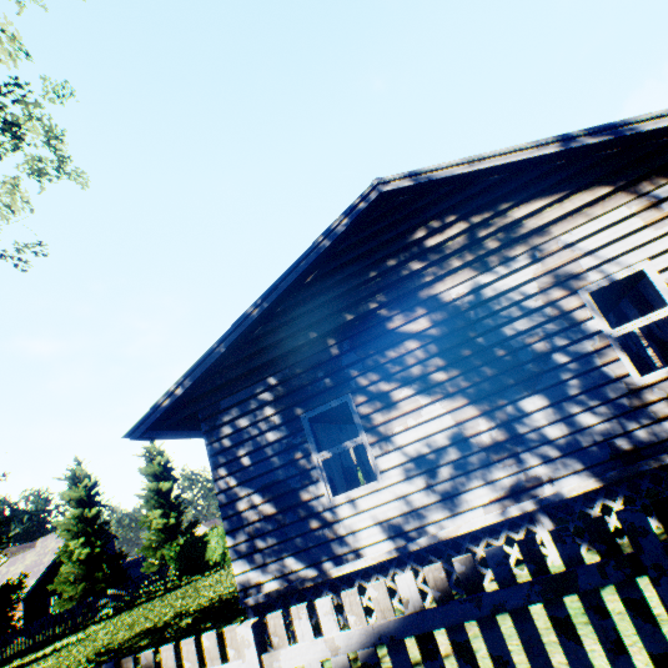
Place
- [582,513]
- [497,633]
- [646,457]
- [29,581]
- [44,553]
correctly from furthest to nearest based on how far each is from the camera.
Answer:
[44,553] > [29,581] > [582,513] > [646,457] > [497,633]

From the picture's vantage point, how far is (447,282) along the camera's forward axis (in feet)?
22.2

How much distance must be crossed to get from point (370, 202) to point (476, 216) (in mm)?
1871

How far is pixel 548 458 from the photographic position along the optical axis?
5635mm

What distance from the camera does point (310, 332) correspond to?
24.8 ft

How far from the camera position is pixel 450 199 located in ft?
23.2

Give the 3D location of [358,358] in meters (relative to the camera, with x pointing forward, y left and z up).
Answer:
(7.08, -0.45, -0.44)

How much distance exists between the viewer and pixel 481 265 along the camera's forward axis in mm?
6598

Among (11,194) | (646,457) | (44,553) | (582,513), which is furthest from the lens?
(44,553)

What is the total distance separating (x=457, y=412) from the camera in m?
6.25

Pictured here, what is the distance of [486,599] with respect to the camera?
7.33 ft

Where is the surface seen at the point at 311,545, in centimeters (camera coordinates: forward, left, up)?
(669, 36, -350)

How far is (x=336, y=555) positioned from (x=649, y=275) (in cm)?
643

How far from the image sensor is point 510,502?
5708 mm

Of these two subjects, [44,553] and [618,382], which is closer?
[618,382]

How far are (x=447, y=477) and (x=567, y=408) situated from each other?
6.69 feet

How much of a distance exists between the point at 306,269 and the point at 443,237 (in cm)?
252

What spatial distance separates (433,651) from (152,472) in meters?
39.8

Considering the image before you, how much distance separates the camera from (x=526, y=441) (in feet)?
19.0

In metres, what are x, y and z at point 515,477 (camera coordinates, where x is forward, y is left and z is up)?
(5.75, -2.66, -2.10)

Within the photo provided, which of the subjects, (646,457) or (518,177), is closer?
(646,457)

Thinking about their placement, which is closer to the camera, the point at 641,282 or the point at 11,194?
the point at 641,282

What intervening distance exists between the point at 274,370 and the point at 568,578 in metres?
6.10
